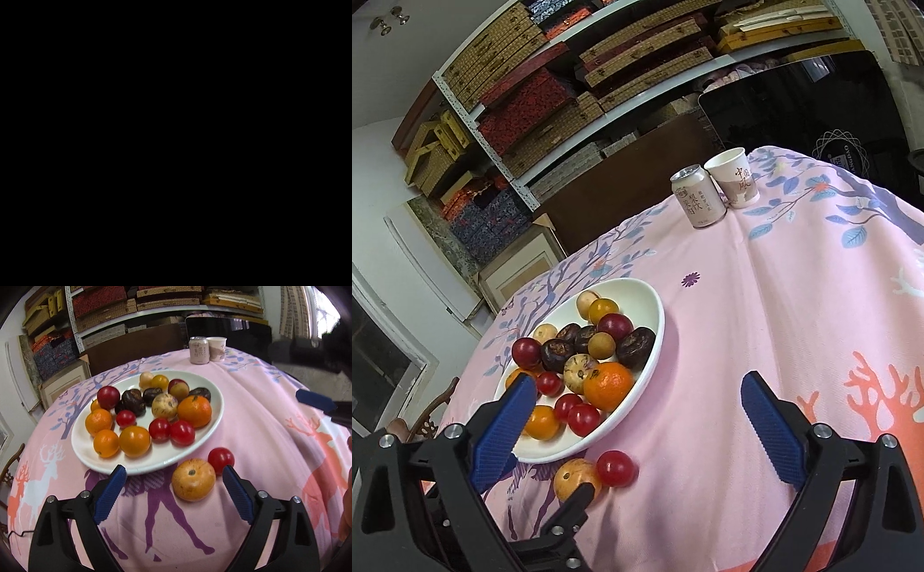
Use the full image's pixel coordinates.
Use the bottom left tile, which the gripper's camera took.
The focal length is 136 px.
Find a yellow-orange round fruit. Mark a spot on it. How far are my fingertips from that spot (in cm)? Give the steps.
Where the fingertips would meet: at (173, 465), depth ≈ 13.1 cm
Yellow-orange round fruit: at (193, 482), depth ≈ 11.4 cm
Forward = object depth - fingertip depth = 11.4 - 13.1 = -1.7 cm
Right of the fingertips ≈ 1.8 cm
Down from the fingertips ≈ 1.1 cm
Straight-line distance = √(forward² + right² + down²) = √((-1.7)² + 1.8² + 1.1²) = 2.7 cm
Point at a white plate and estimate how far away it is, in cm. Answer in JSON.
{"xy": [88, 449], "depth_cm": 17.4}
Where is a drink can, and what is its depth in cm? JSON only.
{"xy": [199, 350], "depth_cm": 36.7}
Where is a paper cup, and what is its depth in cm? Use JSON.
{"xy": [216, 348], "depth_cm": 37.7}
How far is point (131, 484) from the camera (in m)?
0.149
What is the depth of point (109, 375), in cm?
44.7
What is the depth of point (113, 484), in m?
0.086
